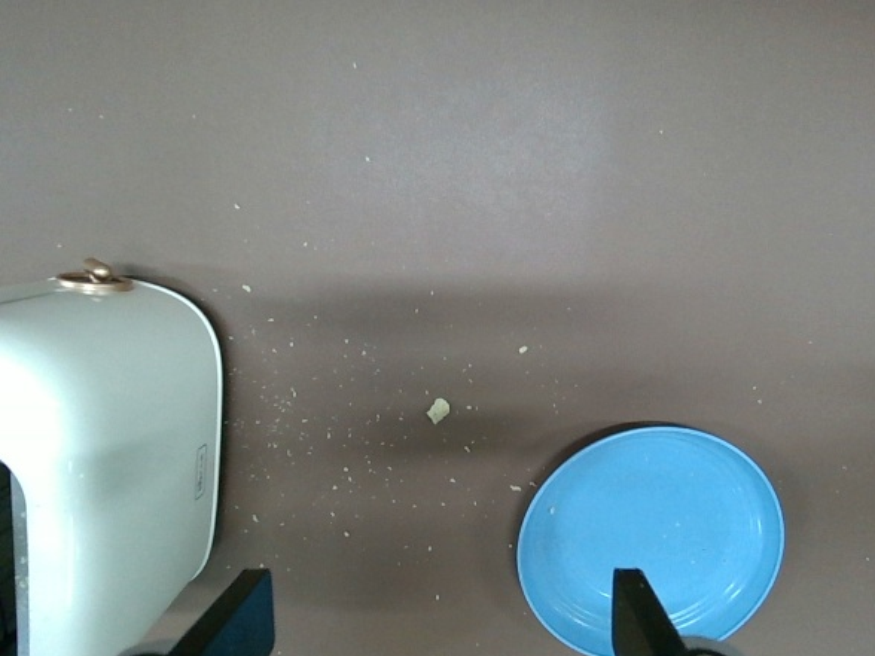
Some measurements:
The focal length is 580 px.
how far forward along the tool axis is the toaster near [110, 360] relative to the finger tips 127 mm.
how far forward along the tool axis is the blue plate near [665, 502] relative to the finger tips 265 mm.
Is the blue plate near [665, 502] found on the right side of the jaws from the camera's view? Yep.
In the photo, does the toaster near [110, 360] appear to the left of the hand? Yep.
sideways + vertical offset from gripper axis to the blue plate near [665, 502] Right 149 mm / down 66 mm.
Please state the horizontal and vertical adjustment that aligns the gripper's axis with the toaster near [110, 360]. Left 175 mm / up 53 mm.
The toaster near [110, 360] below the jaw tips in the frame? Nope.
